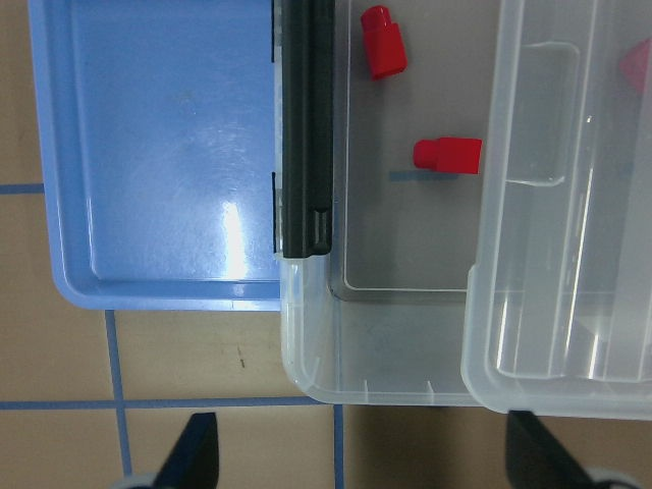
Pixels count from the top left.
- Check whether the distance from the camera to the surface at (234, 184) exceeds 900 mm.
- no
- does the camera sit more than 800 mm from the surface at (465, 51)
- no
- Say the depth of the surface at (154, 134). Answer in millimetres. Roughly is fine.
- 465 mm
- Between the surface at (166, 62) and the surface at (248, 136), what's the distance? Answer in millimetres. Roughly is fine.
- 103 mm
- is the surface at (166, 62) closer than 230 mm to the camera
- no
- Camera-to-surface at (209, 49) range? Answer in millimetres. Roughly is fine.
- 450 mm
- Need depth of the surface at (248, 136) from the camera. Answer in millimetres. Roughly is fine.
- 463 mm
- Give me the depth of the surface at (41, 374). Answer in millimetres. Roughly is fine.
- 513 mm
